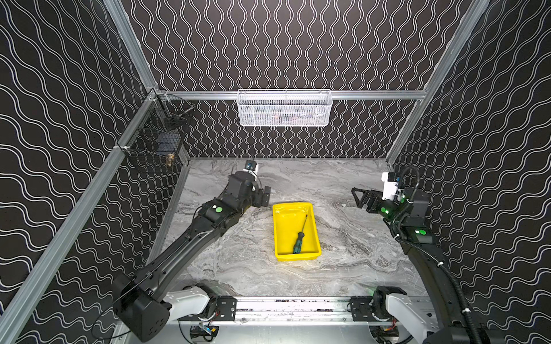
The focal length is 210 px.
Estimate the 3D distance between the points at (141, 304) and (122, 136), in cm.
60.9
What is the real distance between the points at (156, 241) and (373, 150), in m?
1.219
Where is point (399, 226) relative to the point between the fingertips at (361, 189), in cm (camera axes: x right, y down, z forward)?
3.0, 9.3, -18.9
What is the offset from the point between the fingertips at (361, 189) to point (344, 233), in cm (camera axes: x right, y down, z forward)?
-0.5, 20.1, 17.1
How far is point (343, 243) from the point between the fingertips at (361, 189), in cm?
27.6
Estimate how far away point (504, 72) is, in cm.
62.4
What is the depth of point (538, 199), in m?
0.529
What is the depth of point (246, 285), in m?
0.815
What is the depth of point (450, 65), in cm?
83.4
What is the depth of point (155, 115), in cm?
99.0
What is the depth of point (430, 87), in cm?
91.0
